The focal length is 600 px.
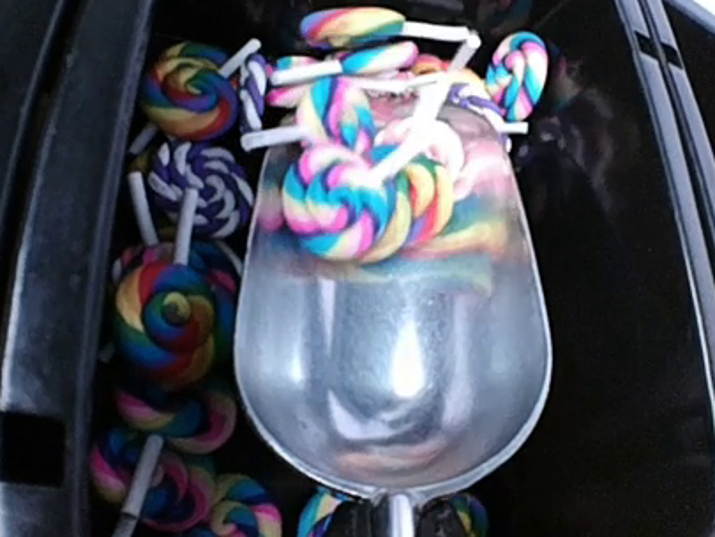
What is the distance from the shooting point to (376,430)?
11.0 cm

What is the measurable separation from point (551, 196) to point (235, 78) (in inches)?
3.42

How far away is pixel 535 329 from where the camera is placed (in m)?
0.115

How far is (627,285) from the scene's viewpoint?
12.6 cm

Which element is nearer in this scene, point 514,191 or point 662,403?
point 662,403

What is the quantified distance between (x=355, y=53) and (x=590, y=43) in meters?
0.064

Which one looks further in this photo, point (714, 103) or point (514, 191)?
point (714, 103)

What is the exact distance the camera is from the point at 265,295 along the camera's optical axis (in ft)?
0.382

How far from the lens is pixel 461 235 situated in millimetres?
131

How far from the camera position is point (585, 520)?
4.83 inches

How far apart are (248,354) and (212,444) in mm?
28

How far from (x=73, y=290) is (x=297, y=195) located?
6.8 cm

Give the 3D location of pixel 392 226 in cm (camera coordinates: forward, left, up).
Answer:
(12.9, -0.8, 0.9)

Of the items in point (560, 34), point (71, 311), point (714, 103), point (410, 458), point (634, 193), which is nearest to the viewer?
point (71, 311)

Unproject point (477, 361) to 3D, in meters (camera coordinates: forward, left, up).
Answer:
(0.115, -0.023, -0.018)

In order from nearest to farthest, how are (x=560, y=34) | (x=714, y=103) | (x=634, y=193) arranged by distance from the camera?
1. (x=634, y=193)
2. (x=560, y=34)
3. (x=714, y=103)

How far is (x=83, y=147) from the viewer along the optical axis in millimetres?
69

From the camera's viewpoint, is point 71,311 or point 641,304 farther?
point 641,304

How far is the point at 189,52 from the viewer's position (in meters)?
0.136

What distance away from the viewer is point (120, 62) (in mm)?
74

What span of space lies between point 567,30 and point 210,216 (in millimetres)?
109

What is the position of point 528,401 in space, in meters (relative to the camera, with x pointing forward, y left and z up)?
(0.107, -0.032, -0.025)

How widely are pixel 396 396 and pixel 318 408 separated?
0.051 feet
